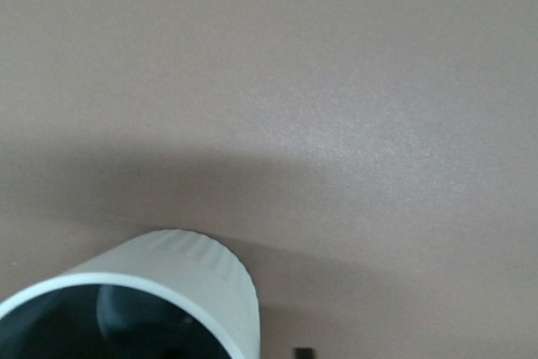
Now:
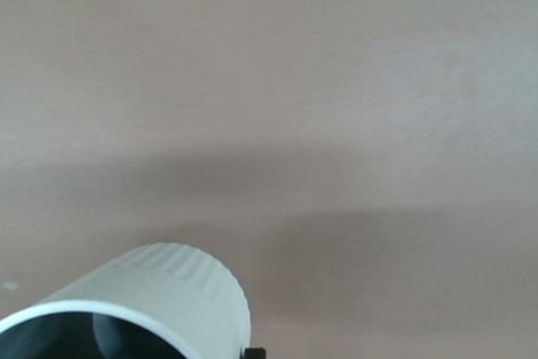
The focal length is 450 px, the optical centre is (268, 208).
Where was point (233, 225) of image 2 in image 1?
out of view
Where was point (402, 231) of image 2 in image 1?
out of view
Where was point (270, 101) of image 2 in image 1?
out of view
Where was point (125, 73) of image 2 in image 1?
out of view
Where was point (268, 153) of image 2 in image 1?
out of view
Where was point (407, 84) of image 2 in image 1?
out of view
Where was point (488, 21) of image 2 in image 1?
out of view
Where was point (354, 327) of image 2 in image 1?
out of view
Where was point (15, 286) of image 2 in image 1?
out of view
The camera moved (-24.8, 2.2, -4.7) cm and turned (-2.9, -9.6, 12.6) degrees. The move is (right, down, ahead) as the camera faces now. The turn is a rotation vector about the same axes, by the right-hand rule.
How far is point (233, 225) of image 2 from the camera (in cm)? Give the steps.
Match in image 1: out of view, so can't triangulate
Depth ~ 29.4 cm
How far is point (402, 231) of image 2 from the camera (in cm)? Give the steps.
Match in image 1: out of view, so can't triangulate
Depth ~ 28.0 cm
